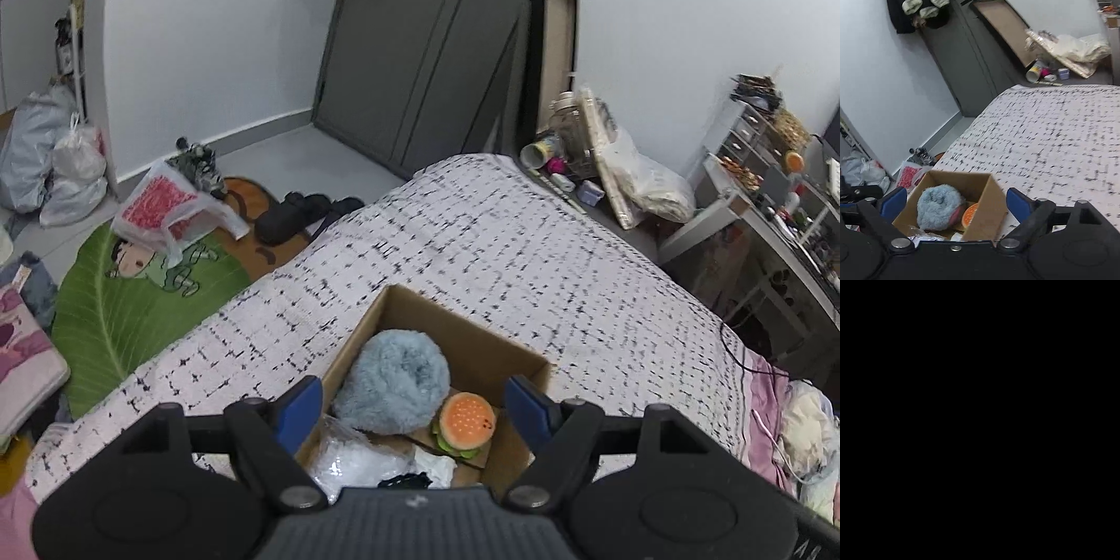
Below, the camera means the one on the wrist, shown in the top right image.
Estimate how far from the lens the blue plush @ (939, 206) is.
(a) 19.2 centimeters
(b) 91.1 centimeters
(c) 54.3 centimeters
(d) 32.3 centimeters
d
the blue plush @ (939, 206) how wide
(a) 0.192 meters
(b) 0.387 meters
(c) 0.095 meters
c
